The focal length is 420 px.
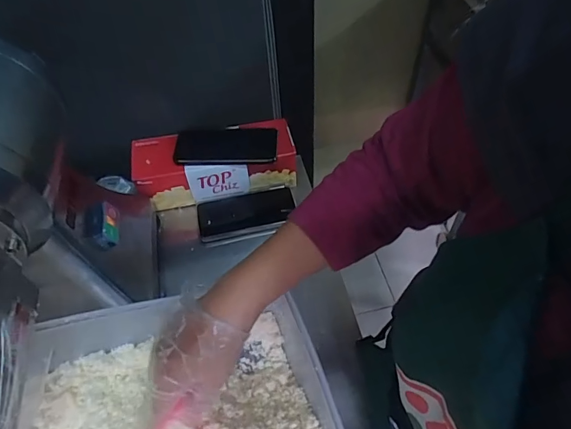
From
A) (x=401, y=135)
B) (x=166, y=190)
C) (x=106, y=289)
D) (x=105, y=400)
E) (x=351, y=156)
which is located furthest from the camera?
(x=166, y=190)

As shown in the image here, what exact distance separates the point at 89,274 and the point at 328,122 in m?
1.28

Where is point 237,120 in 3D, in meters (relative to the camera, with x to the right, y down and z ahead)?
(-0.085, -0.169, 0.758)

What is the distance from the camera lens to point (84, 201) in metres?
0.60

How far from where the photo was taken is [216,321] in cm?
36.2

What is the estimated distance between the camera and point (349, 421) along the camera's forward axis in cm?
51.9

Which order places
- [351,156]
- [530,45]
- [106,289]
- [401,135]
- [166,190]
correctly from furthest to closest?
1. [166,190]
2. [106,289]
3. [351,156]
4. [401,135]
5. [530,45]

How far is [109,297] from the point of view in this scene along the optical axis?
0.53 m

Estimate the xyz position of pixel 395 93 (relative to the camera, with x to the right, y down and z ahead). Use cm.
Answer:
(44.6, -49.3, 168.7)

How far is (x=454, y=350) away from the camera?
0.27m

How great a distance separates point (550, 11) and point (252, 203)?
1.917 feet

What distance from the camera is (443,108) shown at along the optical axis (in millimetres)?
315

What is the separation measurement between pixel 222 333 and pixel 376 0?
4.530 ft

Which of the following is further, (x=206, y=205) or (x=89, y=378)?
(x=206, y=205)

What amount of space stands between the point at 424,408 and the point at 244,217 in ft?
1.69

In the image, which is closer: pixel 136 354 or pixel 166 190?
pixel 136 354

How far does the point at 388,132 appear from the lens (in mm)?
384

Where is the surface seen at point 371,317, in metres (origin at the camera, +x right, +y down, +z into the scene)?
(0.279, 0.331, 1.349)

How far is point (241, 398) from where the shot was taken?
484 mm

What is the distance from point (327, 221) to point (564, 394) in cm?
23.7

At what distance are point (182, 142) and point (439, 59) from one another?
3.329ft

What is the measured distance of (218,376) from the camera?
0.37 metres

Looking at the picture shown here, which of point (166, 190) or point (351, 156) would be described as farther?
point (166, 190)
